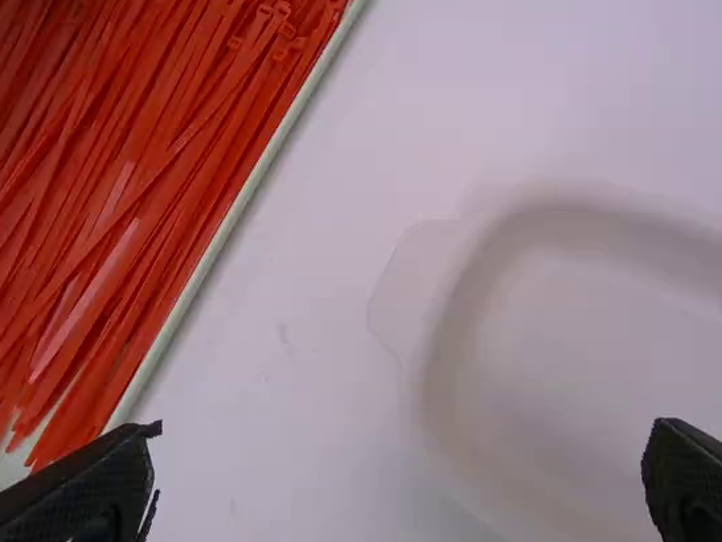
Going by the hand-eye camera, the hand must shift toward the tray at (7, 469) down.
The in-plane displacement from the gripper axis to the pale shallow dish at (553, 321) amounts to 2.8 in right and 2.4 in down.
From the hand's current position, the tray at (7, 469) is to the left.
